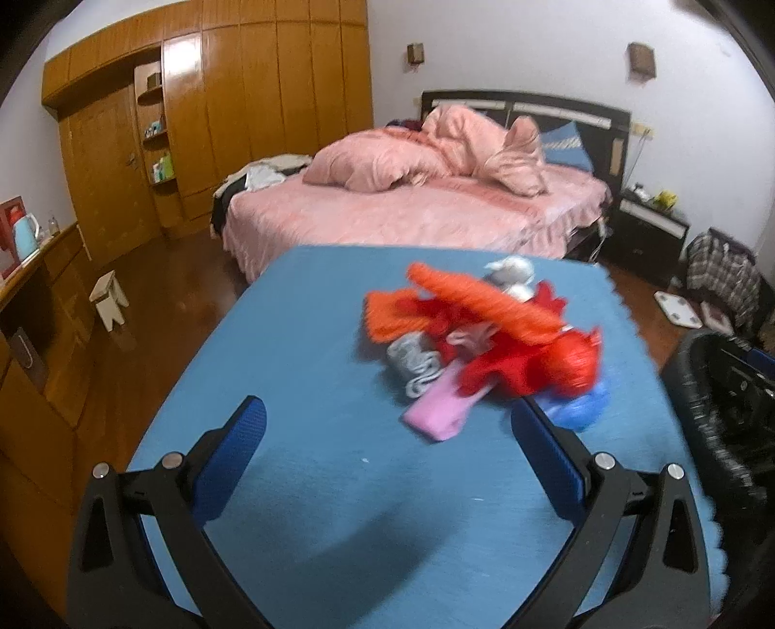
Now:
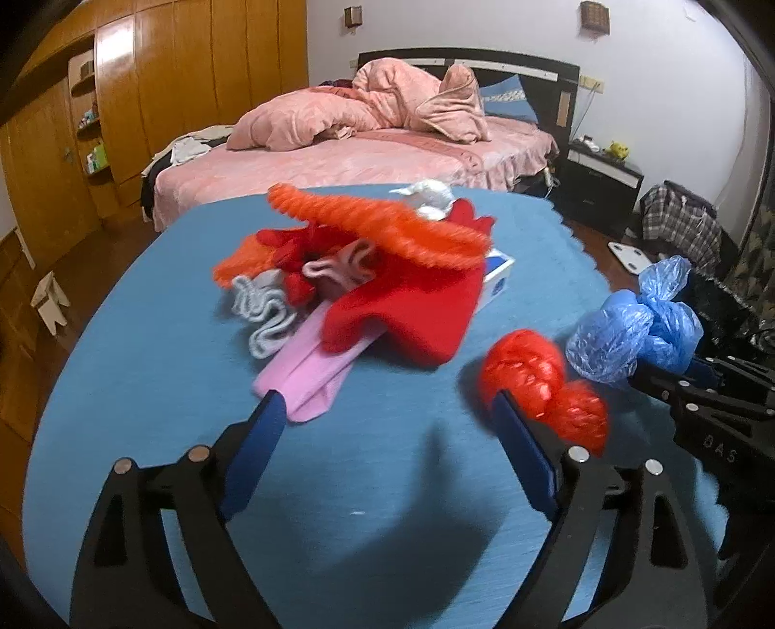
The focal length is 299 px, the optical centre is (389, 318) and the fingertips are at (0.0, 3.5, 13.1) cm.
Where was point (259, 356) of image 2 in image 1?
[414, 396]
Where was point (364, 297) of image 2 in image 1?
[489, 359]
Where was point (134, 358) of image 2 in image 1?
[274, 385]
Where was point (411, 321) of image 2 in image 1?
[516, 376]
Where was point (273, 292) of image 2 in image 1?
[431, 353]
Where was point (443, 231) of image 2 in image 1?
[543, 321]
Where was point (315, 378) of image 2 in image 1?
[454, 412]
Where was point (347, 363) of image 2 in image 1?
[473, 402]
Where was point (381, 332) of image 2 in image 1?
[496, 382]
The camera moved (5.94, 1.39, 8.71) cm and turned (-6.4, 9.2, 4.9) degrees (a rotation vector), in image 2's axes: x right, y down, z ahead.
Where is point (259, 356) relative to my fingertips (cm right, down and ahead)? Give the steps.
Match in image 1: (414, 396)
Lens distortion: too large to triangulate
Estimated depth: about 16.0 cm
Right of the camera: about -7.5 cm
Down from the camera: about 2.2 cm
From the fingertips = (right, down, depth) - fingertips = (-7.5, 2.2, 16.0) - (0.0, 3.5, 13.1) = (-7.5, -1.3, 2.9) cm
Would closing now pinch that exact spot? no
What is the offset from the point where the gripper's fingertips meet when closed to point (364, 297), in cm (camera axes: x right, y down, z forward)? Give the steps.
Match in image 1: (489, 359)
Lens distortion: too large to triangulate
Estimated depth: about 15.8 cm
Right of the camera = (x - centre x) * depth / focal length = (364 - 389) * 15.8 / 299 = -1.3 cm
Down from the camera = (y - centre y) * depth / focal length = (297 - 318) * 15.8 / 299 = -1.1 cm
From the fingertips = (right, down, depth) - fingertips = (-1.3, -1.1, 15.8) - (0.0, 3.5, 13.1) = (-1.3, -4.6, 2.7) cm
Would closing now pinch that exact spot? no
